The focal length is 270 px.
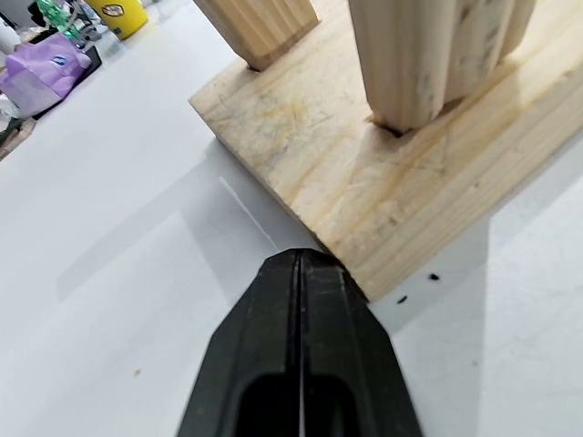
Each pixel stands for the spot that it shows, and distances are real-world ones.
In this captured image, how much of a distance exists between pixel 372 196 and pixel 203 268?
2.87 inches

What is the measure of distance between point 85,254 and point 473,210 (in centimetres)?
18.2

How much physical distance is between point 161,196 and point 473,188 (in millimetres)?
143

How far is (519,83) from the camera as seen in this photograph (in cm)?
7.5

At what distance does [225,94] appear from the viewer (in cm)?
13.8

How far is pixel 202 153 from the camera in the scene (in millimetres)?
156

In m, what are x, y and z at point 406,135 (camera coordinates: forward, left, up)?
(0.082, -0.032, 0.030)

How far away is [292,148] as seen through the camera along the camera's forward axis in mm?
99

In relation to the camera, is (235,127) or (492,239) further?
(235,127)

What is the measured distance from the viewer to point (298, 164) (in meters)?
0.094

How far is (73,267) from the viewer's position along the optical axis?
0.149 meters

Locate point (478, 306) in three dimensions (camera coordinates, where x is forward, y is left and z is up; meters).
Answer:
(0.071, -0.047, -0.017)

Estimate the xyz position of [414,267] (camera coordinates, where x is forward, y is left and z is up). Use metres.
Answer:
(0.081, -0.034, -0.008)

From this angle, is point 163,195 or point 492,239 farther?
point 163,195

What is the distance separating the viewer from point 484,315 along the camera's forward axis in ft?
0.231

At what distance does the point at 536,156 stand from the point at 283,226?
8.0 centimetres

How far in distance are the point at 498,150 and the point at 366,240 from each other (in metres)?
0.043

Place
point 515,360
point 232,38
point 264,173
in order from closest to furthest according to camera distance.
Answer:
point 515,360
point 264,173
point 232,38

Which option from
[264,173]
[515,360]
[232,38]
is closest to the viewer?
[515,360]

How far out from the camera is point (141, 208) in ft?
0.497

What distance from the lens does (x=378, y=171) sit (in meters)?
0.080

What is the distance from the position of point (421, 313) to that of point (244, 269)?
61 millimetres
